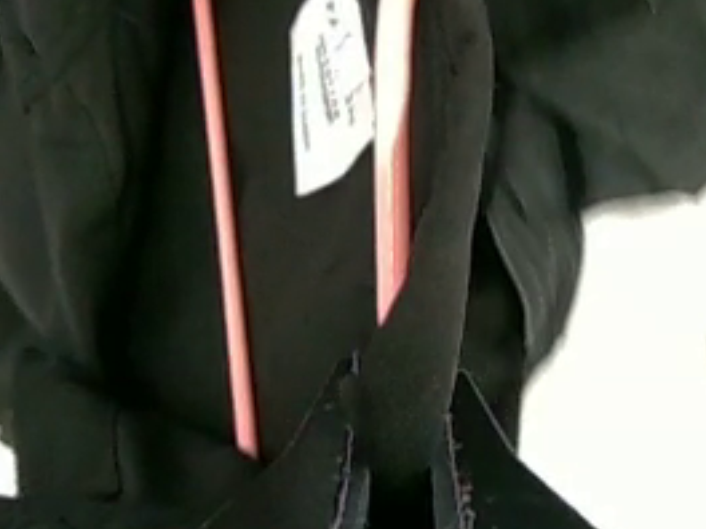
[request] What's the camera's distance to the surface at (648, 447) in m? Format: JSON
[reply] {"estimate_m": 0.54}
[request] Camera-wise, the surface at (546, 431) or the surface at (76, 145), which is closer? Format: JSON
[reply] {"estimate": "surface at (76, 145)"}
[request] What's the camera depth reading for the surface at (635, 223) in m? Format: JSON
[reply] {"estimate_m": 0.58}
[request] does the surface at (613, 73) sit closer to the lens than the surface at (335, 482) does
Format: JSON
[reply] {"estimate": false}
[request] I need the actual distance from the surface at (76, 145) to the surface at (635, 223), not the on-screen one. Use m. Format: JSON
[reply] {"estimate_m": 0.39}
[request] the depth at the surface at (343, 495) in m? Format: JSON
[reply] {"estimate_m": 0.10}
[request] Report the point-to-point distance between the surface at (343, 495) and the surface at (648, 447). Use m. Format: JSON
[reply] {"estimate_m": 0.47}
